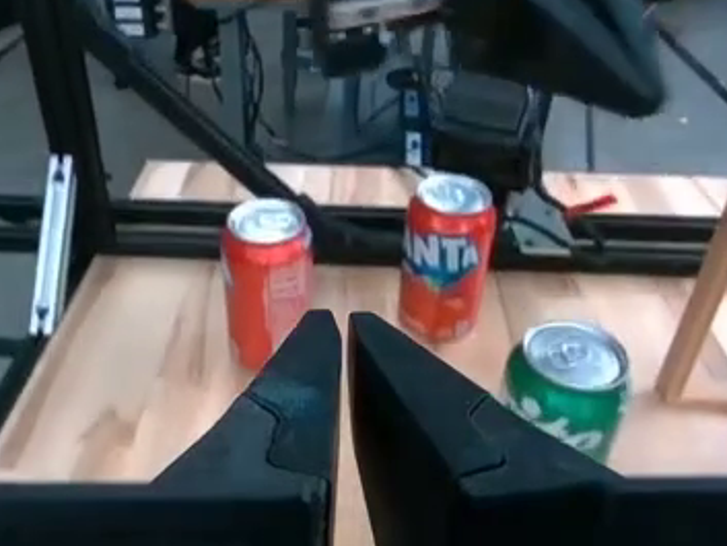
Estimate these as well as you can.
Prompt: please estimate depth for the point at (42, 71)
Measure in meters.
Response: About 0.505 meters from the camera.

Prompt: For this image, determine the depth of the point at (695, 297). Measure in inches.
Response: About 18.5 inches.

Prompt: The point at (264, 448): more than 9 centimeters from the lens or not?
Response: no

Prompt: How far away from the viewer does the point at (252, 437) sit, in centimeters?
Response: Estimated at 6.6 centimeters.

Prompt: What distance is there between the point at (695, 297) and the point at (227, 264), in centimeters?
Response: ~31.6 centimeters

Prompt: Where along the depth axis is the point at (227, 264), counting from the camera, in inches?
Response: Its depth is about 18.4 inches.

